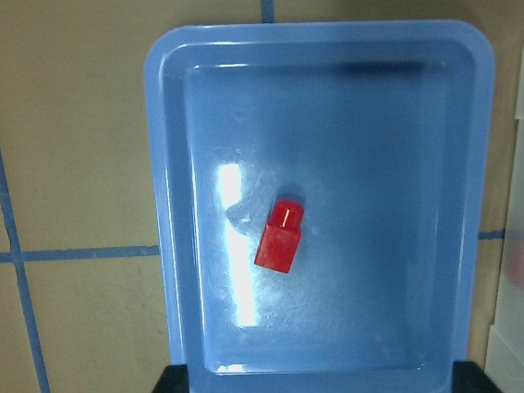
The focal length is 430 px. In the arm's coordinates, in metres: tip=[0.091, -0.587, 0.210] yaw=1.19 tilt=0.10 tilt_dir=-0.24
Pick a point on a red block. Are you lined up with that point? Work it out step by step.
Red block: at (278, 244)
Going straight down, the gripper lands at: (297, 239)
Offset right in the image ≈ -0.016 m
Offset up in the image ≈ -0.003 m
Image right, in the arm's axes = (cos(yaw), sin(yaw)) = (cos(1.19), sin(1.19)) = (0.372, 0.928)
Image up, in the arm's axes = (-sin(yaw), cos(yaw)) = (-0.928, 0.372)
Move = offset right × image right + offset up × image up = -0.016 × (0.372, 0.928) + (-0.003) × (-0.928, 0.372) = (-0.003, -0.016) m
Goal = tip + move = (0.091, -0.587) + (-0.003, -0.016) = (0.088, -0.603) m
Distance to move = √((-0.003)² + (-0.016)²) = 0.016 m
Lined up (within 0.02 m)? 0.016 < 0.02, so yes
